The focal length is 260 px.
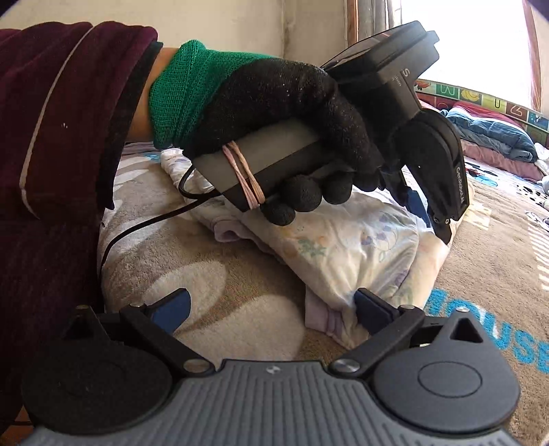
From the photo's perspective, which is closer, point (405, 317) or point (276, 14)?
point (405, 317)

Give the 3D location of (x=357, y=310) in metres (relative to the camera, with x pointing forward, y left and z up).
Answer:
(0.124, -0.044, -0.041)

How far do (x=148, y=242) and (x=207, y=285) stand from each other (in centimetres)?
8.6

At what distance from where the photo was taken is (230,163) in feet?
0.434

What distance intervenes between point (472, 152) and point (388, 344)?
1.312 meters

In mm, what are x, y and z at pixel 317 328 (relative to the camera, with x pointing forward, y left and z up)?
(137, -26, -55)

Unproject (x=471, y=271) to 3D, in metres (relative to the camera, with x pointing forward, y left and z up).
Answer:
(0.178, -0.181, -0.036)

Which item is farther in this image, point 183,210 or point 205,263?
point 183,210

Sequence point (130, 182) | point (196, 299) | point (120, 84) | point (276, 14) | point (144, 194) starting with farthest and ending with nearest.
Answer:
1. point (276, 14)
2. point (130, 182)
3. point (144, 194)
4. point (196, 299)
5. point (120, 84)

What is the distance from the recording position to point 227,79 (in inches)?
4.50

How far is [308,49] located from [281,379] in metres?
2.554

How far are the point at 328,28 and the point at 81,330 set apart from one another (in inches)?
98.14

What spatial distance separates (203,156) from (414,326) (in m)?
0.130

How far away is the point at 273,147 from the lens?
0.133 meters

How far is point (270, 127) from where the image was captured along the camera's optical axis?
5.16 inches

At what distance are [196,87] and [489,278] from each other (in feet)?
0.882

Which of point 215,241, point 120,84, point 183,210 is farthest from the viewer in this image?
point 183,210

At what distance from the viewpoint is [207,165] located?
134 millimetres

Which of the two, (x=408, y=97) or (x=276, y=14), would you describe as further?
(x=276, y=14)

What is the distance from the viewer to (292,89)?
0.114 m

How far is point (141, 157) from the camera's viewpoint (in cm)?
52.5

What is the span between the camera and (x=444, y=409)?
3.4 cm

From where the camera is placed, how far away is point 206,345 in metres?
0.126
